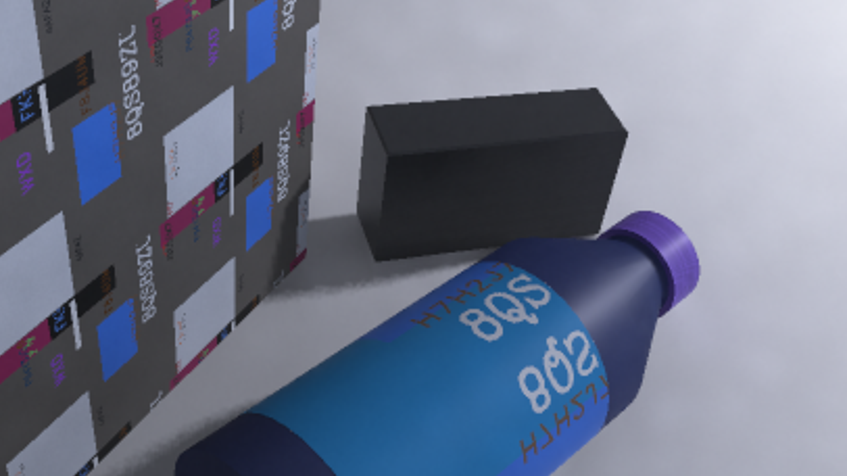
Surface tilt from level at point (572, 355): 40 degrees
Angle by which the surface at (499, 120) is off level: 0 degrees
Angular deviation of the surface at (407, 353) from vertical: 79 degrees
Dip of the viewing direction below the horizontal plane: 42 degrees
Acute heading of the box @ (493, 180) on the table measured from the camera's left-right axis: 17 degrees
